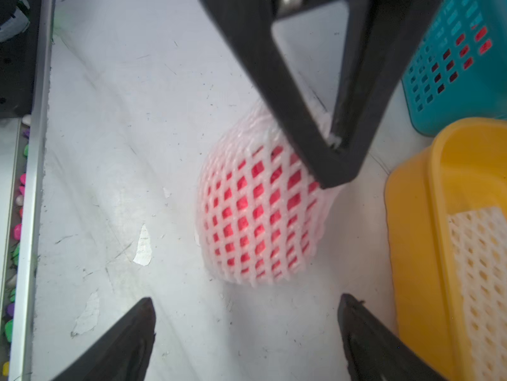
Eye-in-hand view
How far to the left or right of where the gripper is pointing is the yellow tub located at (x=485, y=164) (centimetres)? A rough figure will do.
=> About 23 centimetres right.
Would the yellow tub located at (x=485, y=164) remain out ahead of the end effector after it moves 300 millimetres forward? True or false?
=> false
